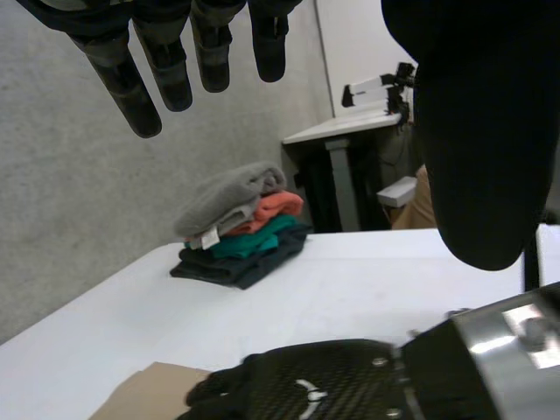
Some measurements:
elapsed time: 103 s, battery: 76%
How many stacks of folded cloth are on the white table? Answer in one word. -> One
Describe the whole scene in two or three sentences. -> A white table stands beside a plain grey wall, with a stack of folded cloth in grey, orange-red, green and black on it. Dark robotic fingers hang into view at the top, and a black and silver robotic part reaches in from the lower right. Another desk with some equipment on it is in the background.
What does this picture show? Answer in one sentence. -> It shows a robot's dark hand parts over a white table with a pile of folded fabrics near a grey wall.
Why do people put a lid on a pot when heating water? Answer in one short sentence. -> A lid keeps the heat in so the water boils sooner.
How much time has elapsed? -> The elapsed time is 103 seconds.
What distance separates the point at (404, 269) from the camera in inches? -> 21.8
